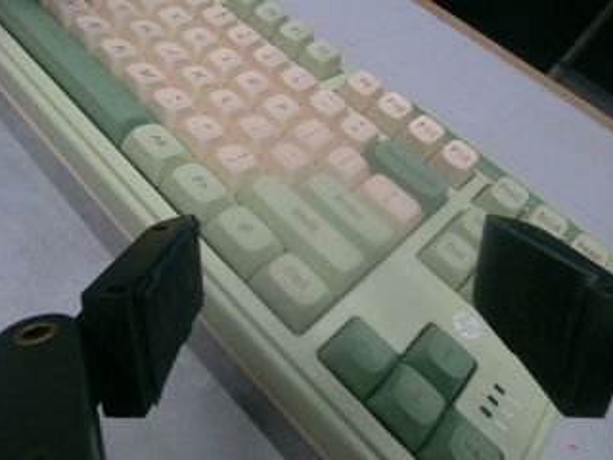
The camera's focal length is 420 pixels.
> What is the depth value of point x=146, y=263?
Somewhere near 7.4 cm.
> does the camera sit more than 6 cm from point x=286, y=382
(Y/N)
Y
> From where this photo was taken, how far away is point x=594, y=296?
Maybe 6.8 cm.
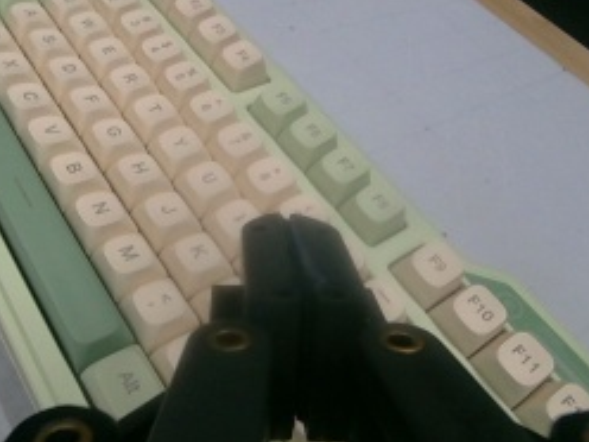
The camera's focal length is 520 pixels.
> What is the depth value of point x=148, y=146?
Somewhere near 18.4 cm.
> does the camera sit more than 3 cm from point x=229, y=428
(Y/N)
Y
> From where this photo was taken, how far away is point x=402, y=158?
Maybe 26.4 cm.
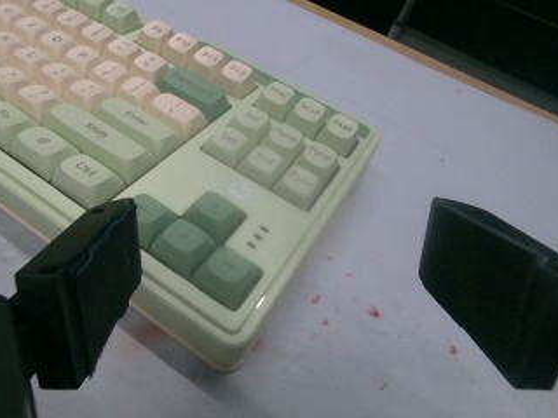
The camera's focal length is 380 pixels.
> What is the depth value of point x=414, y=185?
Somewhere near 24.9 cm.
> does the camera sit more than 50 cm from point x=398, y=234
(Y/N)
N
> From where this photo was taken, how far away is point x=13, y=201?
Maybe 13.8 cm.
